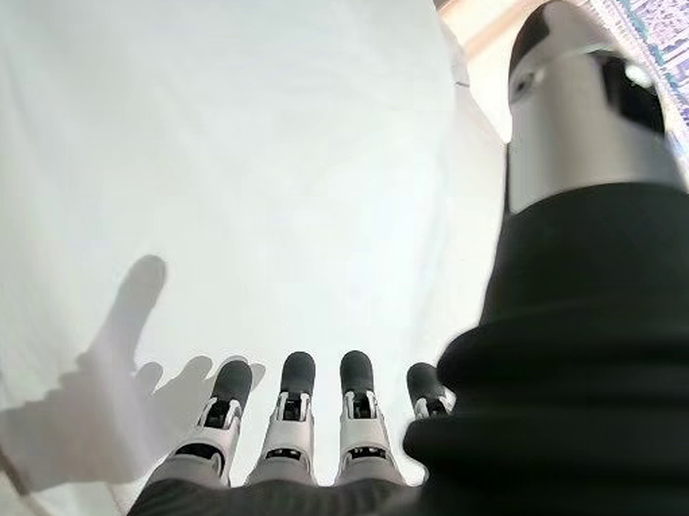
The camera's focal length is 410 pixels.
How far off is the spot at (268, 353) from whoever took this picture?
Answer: 9.6 in
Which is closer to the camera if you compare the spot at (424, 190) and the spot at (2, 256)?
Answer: the spot at (2, 256)
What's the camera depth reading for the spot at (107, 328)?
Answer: 8.3 in
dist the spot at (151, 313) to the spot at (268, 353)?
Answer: 2.7 in
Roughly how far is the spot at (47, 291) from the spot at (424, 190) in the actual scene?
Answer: 12.7 in
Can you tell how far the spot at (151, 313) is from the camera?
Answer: 8.8 in
